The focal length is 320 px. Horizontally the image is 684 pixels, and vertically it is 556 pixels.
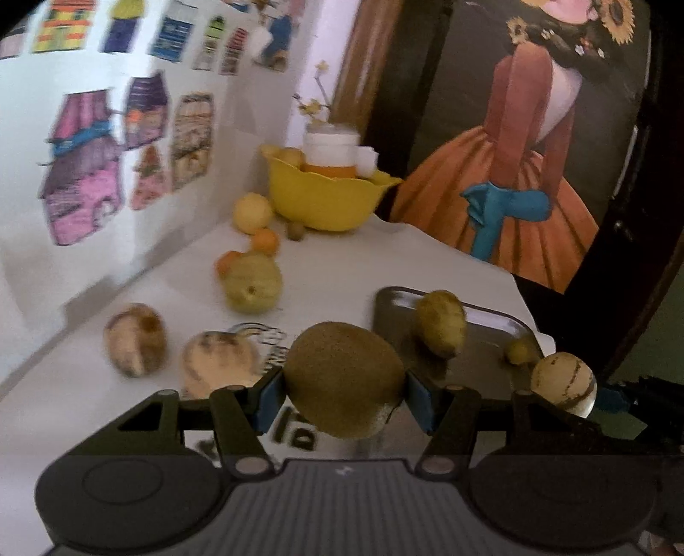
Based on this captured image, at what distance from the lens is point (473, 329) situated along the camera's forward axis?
0.347m

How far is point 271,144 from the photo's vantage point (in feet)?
1.573

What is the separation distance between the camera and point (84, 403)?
5.92 inches

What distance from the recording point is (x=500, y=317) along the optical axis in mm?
358

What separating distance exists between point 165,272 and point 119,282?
2.14 inches

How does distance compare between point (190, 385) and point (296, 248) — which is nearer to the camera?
point (190, 385)

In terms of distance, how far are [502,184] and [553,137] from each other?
20.5 cm

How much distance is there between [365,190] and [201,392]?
33.5 cm

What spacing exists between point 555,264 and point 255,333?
87.1cm

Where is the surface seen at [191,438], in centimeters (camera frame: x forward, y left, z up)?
(16.7, 9.5, -8.8)

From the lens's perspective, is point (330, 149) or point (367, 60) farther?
point (367, 60)

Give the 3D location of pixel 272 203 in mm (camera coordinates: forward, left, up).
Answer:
(466, 111, 143)

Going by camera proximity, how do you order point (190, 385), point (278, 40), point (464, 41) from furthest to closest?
1. point (464, 41)
2. point (278, 40)
3. point (190, 385)

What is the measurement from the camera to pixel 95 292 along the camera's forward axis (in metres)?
0.212

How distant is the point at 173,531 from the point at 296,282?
0.319 m

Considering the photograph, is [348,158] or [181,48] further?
[348,158]

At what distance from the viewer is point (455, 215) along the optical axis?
77.9 cm

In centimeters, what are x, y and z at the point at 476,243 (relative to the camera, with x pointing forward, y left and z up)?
(80.3, -35.9, 14.3)

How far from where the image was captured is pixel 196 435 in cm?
17.0

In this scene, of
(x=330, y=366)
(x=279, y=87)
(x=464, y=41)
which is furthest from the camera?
(x=464, y=41)

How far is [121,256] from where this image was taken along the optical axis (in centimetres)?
22.6

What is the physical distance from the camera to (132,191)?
21.3cm

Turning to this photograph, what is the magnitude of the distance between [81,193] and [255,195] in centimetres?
25.5
